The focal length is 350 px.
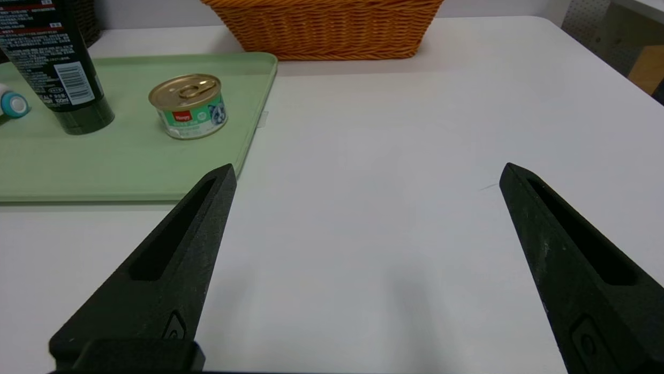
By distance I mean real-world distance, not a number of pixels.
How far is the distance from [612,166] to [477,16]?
38.6 cm

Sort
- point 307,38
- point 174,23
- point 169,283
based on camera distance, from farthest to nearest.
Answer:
point 174,23
point 307,38
point 169,283

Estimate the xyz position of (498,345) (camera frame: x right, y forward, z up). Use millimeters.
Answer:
(85, 175, -81)

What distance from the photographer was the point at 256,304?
0.653ft

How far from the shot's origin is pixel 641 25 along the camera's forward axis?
2.223 ft

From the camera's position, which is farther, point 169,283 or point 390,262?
point 390,262

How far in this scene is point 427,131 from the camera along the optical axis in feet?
1.052

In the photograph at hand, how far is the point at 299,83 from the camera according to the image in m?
0.405

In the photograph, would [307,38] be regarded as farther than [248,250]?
Yes

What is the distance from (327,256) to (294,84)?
247 millimetres

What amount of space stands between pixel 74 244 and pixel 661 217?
1.317 ft

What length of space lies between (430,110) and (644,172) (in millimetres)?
179

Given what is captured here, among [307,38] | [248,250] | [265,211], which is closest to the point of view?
[248,250]

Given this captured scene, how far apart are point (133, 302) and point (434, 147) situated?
272mm

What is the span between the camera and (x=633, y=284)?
0.071 metres

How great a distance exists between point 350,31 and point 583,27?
69.0 cm

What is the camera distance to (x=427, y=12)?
376 mm

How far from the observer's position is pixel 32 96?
0.409 m

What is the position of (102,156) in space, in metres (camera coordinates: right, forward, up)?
(-0.206, 0.312, 0.027)

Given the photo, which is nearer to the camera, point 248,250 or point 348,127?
point 248,250

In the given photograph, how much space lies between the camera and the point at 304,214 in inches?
9.85

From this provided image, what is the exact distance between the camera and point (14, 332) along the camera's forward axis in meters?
0.193

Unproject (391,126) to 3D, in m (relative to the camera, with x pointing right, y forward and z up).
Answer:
(0.056, 0.328, 0.057)
